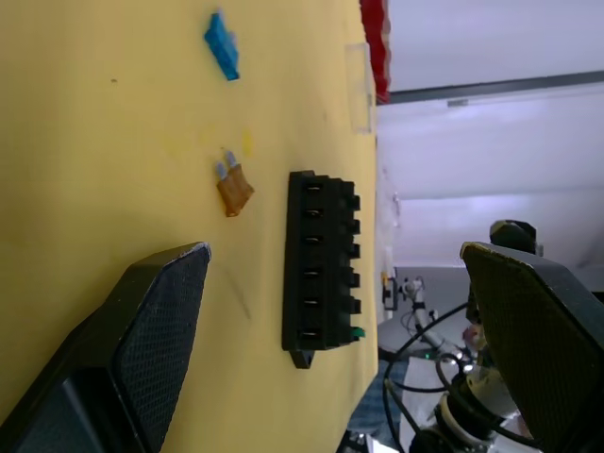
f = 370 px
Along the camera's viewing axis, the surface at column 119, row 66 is 8.2 centimeters out.
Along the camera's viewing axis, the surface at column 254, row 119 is 14.9 centimeters out.
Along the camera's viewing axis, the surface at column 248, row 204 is 14.2 centimeters out.
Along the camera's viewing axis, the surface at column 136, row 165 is 8.5 centimeters out.
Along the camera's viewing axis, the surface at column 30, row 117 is 6.2 centimeters out.
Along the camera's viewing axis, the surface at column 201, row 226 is 11.1 centimeters out.
